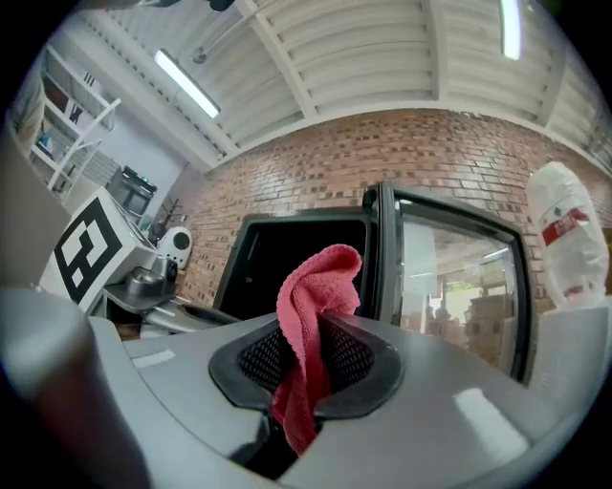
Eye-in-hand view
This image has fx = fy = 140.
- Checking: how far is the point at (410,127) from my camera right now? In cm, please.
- 77.0 cm
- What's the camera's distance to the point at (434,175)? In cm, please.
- 58.3 cm
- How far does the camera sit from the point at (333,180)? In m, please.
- 0.847 m
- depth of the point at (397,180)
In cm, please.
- 66.7 cm
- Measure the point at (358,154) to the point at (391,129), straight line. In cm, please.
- 39.1 cm
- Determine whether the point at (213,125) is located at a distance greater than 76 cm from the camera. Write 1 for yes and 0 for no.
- 1
